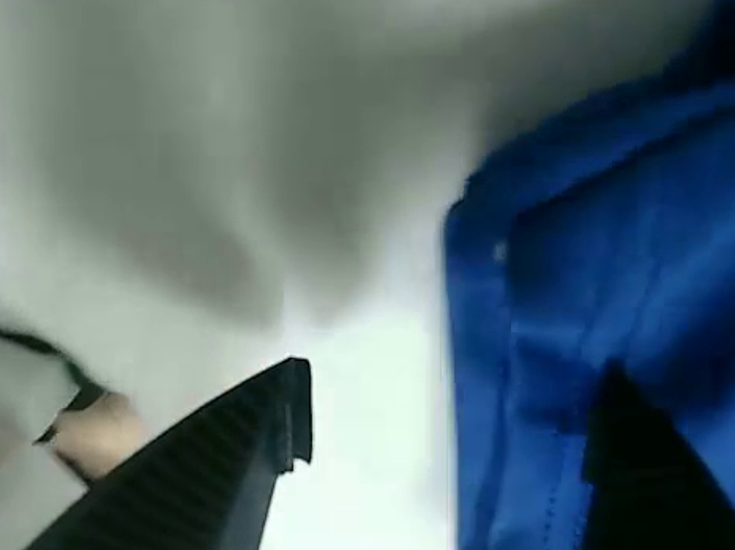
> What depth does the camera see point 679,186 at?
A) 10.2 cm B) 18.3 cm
A
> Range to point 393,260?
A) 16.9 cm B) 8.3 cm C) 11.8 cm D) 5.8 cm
C
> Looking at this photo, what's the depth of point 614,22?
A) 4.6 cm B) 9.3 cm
B
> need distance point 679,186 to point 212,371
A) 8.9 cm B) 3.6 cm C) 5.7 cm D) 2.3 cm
A
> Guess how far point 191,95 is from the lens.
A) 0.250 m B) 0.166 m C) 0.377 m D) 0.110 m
D
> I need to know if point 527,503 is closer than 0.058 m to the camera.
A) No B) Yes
A
